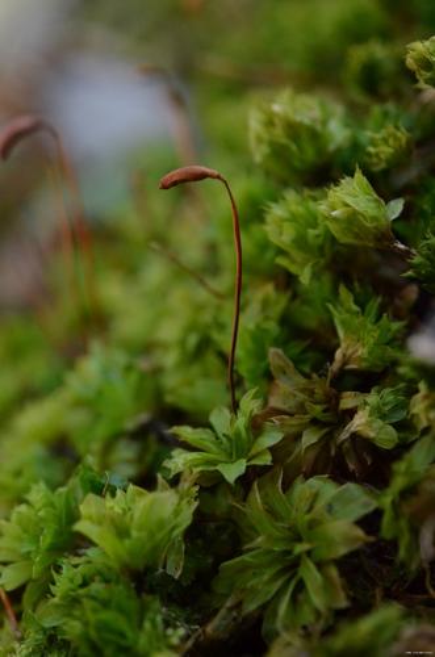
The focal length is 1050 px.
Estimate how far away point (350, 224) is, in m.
0.087
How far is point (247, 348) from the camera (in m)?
0.096
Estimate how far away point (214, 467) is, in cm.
8.4
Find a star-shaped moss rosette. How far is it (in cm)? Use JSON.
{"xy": [295, 549], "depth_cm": 7.9}
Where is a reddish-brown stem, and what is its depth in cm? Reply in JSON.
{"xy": [214, 175], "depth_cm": 8.7}
